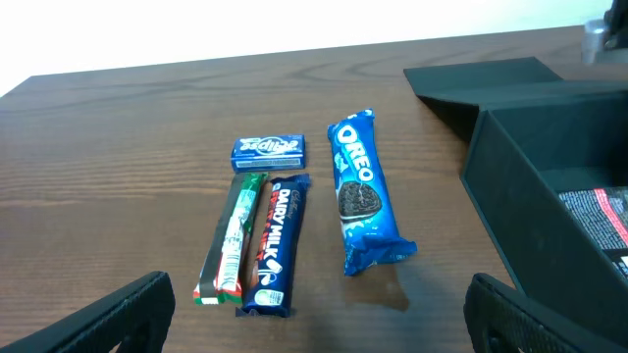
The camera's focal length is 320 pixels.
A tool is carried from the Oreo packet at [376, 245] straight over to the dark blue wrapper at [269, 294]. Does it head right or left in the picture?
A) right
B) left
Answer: B
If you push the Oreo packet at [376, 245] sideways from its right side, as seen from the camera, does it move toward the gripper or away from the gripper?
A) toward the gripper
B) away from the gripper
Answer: A
